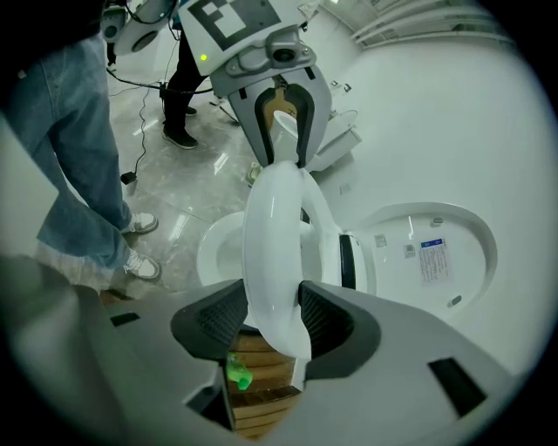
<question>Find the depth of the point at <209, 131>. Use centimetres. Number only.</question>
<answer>91.7</answer>
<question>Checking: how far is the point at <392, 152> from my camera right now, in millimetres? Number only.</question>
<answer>618</answer>
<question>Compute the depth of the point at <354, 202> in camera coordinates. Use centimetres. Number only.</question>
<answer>75.5</answer>
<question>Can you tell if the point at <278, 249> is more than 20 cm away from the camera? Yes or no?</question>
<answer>No.</answer>
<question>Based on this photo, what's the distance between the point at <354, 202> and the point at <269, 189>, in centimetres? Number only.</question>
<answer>80.5</answer>
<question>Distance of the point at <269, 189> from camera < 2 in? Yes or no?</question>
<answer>No.</answer>
